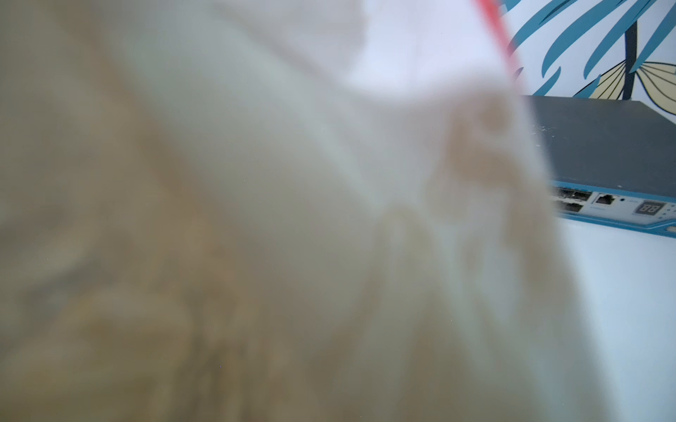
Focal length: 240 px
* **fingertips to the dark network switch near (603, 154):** 15.7 in
